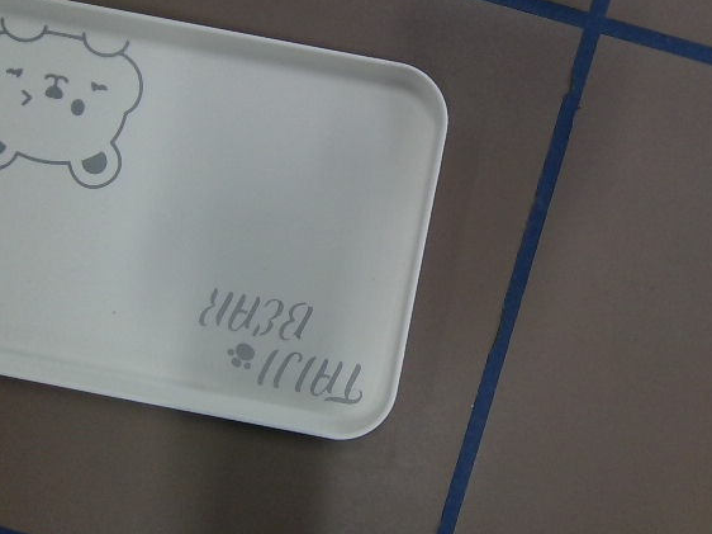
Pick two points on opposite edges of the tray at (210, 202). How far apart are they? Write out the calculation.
Physical size: about 22.6 cm
Opposite edges: (153, 403), (223, 30)
Size in the image = sqrt((223 - 153)^2 + (403 - 30)^2) = 380 px
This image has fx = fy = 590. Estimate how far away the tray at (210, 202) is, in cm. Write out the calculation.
Depth = focal length * physical size / size in the image = 590 * 22.6 / 380 = 35.1 cm
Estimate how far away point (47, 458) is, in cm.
35.6
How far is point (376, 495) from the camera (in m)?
0.358
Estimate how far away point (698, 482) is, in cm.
35.8
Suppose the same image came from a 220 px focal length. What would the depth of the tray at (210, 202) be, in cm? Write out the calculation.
Depth = focal length * physical size / size in the image = 220 * 22.6 / 380 = 13.1 cm
